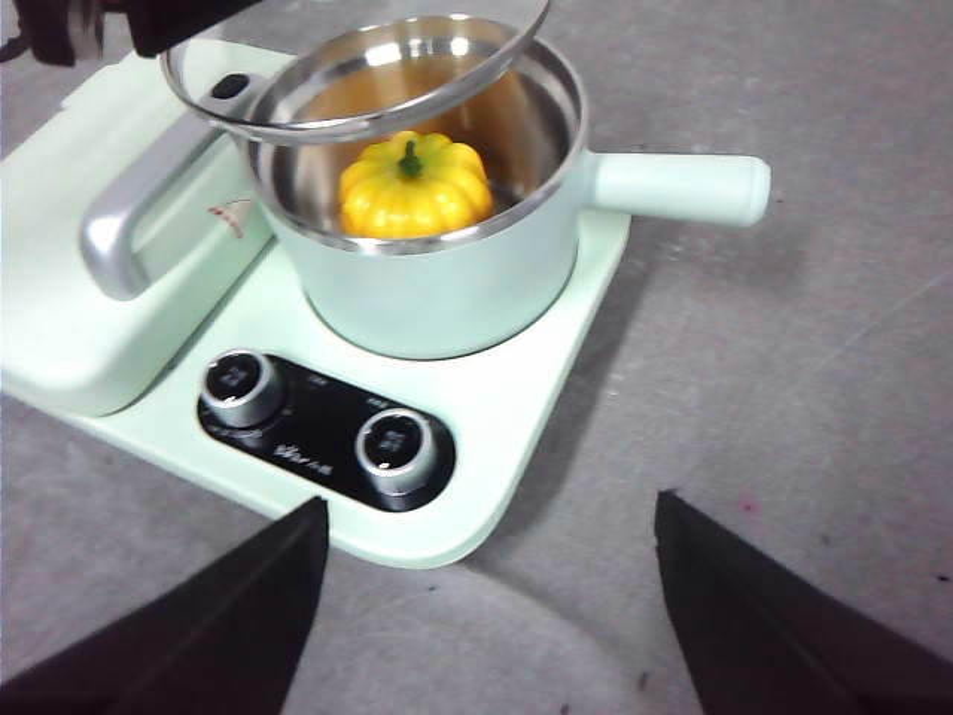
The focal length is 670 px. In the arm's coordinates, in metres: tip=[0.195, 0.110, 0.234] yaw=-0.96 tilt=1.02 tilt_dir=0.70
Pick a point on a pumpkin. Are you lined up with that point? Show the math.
Pumpkin: at (414, 182)
Going straight down, the gripper lands: below the picture
Error right in the picture ≈ -0.052 m
Error up in the picture ≈ 0.220 m
Picture right, in the arm's axes = (cos(yaw), sin(yaw)) = (cos(-0.96), sin(-0.96)) = (0.574, -0.819)
Picture up, in the arm's axes = (-sin(yaw), cos(yaw)) = (0.819, 0.574)
Move = error right × picture right + error up × picture up = -0.052 × (0.574, -0.819) + 0.220 × (0.819, 0.574) = (0.150, 0.169) m
New position = tip + move = (0.195, 0.110) + (0.150, 0.169) = (0.345, 0.279) m
Distance to move = √(0.150² + 0.169²) = 0.226 m
Lined up (within 0.02 m)? 0.226 ≥ 0.02, so no
